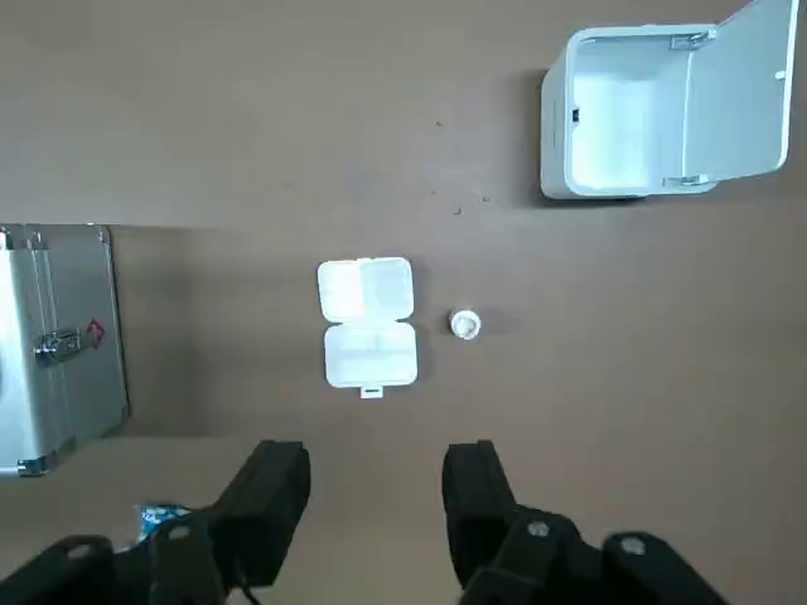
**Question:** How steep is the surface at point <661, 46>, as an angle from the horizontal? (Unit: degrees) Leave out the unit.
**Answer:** 89

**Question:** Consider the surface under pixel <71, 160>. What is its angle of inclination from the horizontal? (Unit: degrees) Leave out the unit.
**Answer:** 0

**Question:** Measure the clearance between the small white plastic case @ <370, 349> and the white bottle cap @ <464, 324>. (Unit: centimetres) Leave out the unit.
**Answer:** 4

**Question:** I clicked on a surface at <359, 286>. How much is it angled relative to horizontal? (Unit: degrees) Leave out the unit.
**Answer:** 10

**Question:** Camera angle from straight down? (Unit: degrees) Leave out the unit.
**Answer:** 9

